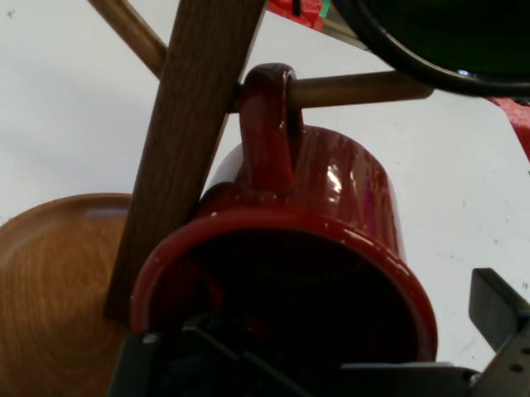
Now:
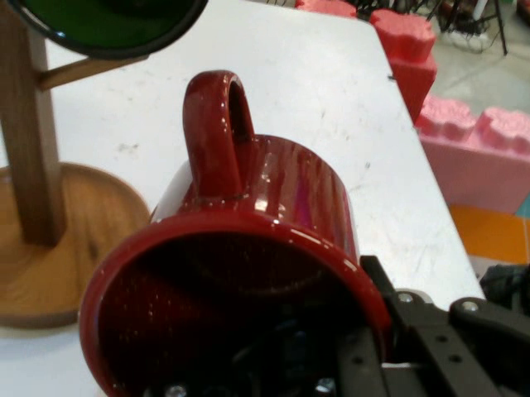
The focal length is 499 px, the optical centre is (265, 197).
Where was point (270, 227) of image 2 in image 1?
moved
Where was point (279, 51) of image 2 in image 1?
[406, 116]
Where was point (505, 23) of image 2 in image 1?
out of view
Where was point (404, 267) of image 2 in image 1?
out of view
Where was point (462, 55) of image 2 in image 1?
out of view
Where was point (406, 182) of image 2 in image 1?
out of view
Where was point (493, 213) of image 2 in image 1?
out of view
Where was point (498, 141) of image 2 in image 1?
out of view
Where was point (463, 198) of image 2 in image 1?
out of view
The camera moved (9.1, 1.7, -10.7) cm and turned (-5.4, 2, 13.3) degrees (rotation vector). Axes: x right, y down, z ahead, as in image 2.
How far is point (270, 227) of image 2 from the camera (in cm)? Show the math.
Match in image 1: it moved, so can't triangulate
Depth ~ 11.8 cm
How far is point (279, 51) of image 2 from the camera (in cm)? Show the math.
Match in image 1: (406, 116)
Lens distortion: small
Corrected for the turn = (406, 116) rotated by (5.4, -2, -13.3) degrees = (362, 39)
Disparity in x = 362 - 279 = 83 px
Pixels from centre = 362 - 265 = 97 px
Depth = (focal length * move right - pixels from centre * move ahead) / disparity = (499 * 9.1 - 97 * (-10.7)) / 83 = (4540.9 - (-1037.9)) / 83 = 5578.8 / 83 = 67.2 cm
